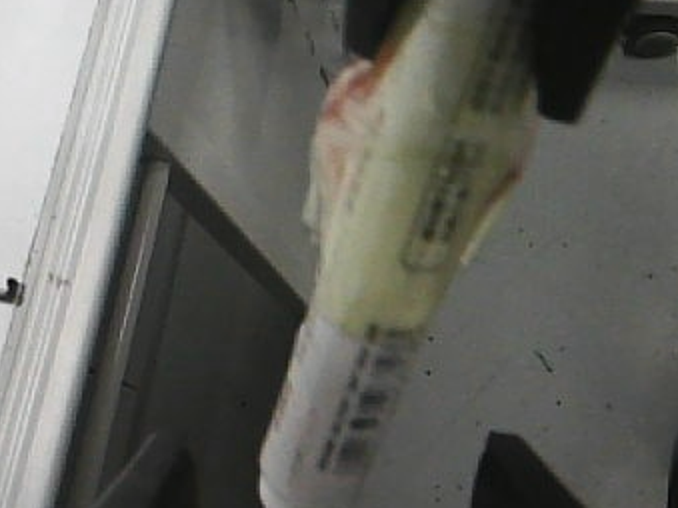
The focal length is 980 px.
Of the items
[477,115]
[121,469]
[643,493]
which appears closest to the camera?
[477,115]

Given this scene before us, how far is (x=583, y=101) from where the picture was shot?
10.5 cm

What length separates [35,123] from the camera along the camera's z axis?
24.6 cm

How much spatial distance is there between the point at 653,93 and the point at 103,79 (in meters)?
0.982

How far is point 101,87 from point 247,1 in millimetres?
222

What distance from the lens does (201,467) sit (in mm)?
494

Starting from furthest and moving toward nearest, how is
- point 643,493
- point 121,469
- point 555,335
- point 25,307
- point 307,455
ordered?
1. point 555,335
2. point 643,493
3. point 121,469
4. point 25,307
5. point 307,455

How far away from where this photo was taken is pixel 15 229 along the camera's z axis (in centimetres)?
24.0

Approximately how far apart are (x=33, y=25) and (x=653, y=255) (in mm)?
926

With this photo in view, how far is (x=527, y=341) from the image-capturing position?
3.510 feet

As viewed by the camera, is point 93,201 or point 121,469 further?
point 121,469

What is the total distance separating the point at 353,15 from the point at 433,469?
97.6 centimetres

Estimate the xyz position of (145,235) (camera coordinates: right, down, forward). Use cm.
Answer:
(-7.3, -0.7, 37.2)

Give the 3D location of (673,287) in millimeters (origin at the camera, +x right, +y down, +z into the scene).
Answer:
(356, 35, 1058)

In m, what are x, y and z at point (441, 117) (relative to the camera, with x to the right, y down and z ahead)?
(0.011, -0.015, 0.107)

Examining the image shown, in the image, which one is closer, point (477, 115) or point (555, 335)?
point (477, 115)

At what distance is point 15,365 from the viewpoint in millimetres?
236

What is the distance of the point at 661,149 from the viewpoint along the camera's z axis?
43.71 inches

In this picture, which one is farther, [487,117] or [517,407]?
[517,407]

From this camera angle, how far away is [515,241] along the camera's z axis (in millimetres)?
1107

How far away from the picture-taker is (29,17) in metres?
0.248

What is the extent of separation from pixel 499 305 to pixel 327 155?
3.227 feet
